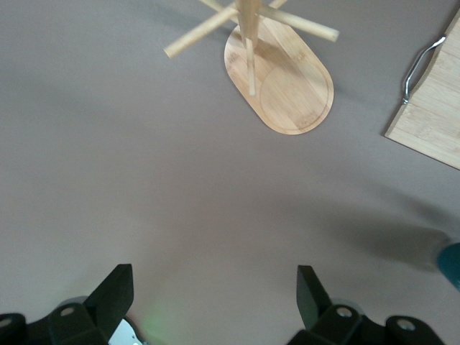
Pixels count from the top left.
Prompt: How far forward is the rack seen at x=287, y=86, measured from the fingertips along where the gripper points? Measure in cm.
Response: 34.1 cm.

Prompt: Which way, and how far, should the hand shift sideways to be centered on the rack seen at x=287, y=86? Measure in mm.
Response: 107 mm right.

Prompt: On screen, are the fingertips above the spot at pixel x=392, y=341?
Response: Yes.

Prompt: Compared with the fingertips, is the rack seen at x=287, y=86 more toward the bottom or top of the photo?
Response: Top.

